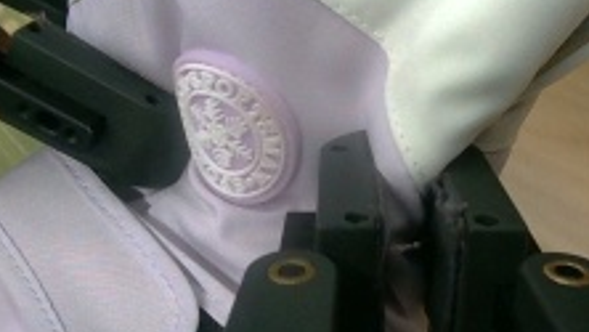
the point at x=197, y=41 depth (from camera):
9 centimeters.
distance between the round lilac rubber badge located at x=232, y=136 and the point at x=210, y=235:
2 centimeters.
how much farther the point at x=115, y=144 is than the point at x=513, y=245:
3 centimeters.
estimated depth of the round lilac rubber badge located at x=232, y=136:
10 centimeters.
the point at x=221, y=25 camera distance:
9 centimeters.
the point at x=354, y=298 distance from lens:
7 centimeters.
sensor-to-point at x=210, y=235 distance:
11 centimeters.
